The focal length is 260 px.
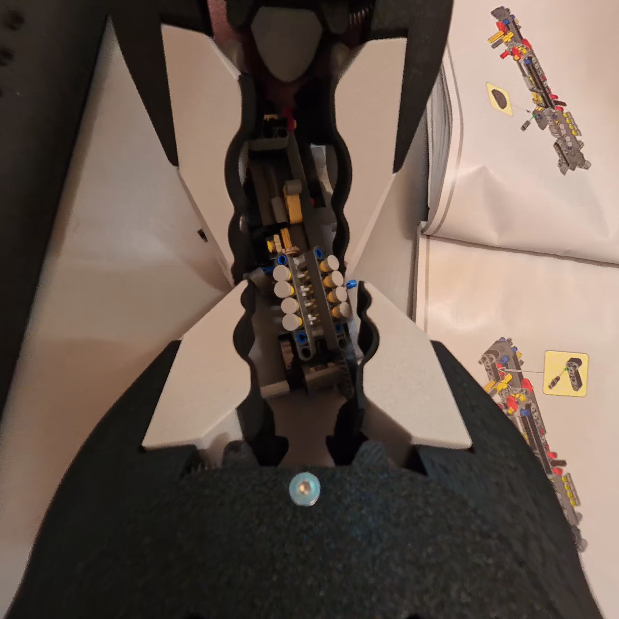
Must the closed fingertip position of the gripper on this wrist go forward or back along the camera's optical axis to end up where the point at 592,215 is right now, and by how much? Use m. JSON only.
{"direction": "forward", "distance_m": 0.019}

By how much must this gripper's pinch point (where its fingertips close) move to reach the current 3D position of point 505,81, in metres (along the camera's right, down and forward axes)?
(0.137, -0.144, 0.028)

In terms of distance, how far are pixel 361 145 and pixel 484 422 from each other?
10.1cm

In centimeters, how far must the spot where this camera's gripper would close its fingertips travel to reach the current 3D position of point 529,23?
26.5

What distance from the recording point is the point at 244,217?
15.5cm

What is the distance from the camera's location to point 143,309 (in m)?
0.15

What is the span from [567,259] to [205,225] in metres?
0.23

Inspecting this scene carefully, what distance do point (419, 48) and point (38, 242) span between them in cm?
20.0

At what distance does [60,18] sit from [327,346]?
0.23 meters

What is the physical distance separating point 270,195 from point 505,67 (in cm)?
19.4

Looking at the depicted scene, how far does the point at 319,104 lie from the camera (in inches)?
4.76

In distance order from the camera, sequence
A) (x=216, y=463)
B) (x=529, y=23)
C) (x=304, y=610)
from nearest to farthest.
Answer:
(x=304, y=610) < (x=216, y=463) < (x=529, y=23)

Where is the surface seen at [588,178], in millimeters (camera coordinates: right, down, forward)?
(191, -90, 177)

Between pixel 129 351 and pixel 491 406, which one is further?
pixel 129 351

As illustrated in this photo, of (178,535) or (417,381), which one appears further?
(417,381)

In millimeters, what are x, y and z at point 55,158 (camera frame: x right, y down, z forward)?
(-143, -85, 146)

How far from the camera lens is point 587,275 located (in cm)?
17.9

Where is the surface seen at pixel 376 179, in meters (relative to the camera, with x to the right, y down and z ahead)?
(0.028, -0.055, 0.109)

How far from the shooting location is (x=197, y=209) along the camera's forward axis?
11.4 cm

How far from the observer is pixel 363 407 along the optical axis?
0.07 m

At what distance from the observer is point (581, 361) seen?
17.3cm

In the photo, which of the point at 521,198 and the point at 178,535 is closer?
the point at 178,535

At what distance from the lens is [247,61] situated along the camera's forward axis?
4.47 inches

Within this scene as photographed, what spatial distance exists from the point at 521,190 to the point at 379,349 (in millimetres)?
156

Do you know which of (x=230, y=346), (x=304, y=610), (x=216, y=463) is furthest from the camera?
(x=230, y=346)

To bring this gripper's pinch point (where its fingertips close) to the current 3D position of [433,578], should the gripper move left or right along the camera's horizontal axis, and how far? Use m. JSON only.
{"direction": "right", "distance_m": 0.020}

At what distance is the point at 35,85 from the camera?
13.9 cm
